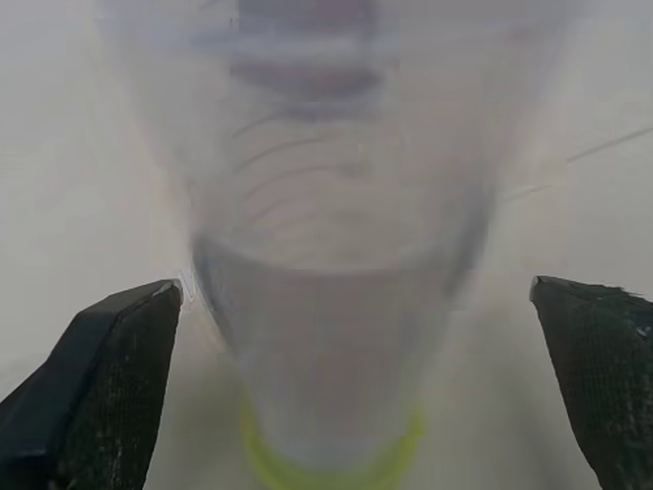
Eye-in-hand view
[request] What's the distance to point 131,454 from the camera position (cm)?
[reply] 7.3 cm
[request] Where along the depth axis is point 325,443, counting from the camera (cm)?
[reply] 10.7 cm
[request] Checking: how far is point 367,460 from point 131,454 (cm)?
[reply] 5.2 cm
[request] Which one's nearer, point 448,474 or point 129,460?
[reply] point 129,460
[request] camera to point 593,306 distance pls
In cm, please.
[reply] 8.1 cm
